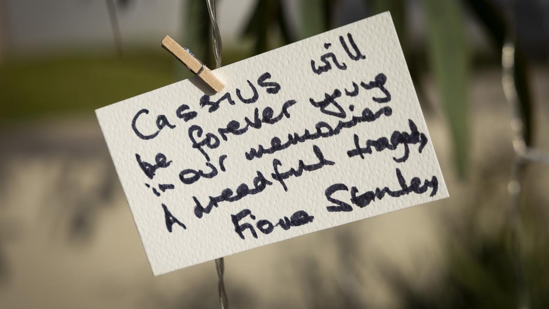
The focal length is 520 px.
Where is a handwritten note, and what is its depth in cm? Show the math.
Location: (274, 148)
Edge pixels: (126, 189), (417, 107)
Span in pixels = sqrt((417 - 126)^2 + (189 - 107)^2) = 302 px
Real span ≈ 10.3 cm
Depth = focal length * real span / span in pixels = 520 * 10.3 / 302 = 17.7 cm
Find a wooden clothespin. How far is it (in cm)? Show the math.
Location: (192, 62)
Edge pixels: (164, 38), (222, 89)
Span in pixels = sqrt((222 - 164)^2 + (89 - 38)^2) = 77 px
Real span ≈ 2.6 cm
Depth = focal length * real span / span in pixels = 520 * 2.6 / 77 = 17.6 cm
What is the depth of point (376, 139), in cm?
17.6
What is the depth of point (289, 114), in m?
0.178
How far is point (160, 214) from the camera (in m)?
0.182
